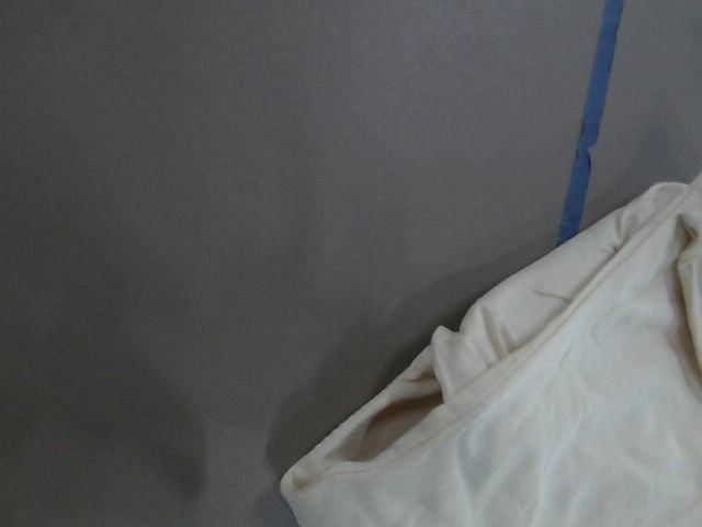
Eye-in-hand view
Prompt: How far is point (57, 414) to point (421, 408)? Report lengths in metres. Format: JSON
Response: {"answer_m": 0.111}

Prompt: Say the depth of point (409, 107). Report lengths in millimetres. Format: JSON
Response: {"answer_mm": 187}

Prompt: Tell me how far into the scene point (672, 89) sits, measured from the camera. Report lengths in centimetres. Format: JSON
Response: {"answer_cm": 23.4}

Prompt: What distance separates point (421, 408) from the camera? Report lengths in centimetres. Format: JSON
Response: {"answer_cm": 17.3}

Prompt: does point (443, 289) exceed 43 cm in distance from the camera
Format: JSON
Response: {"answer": false}

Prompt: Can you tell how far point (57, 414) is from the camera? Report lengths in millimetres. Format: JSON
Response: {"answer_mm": 145}

